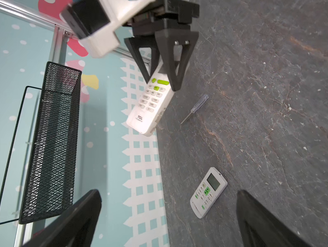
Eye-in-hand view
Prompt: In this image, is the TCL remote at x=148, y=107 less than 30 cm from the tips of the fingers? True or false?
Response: True.

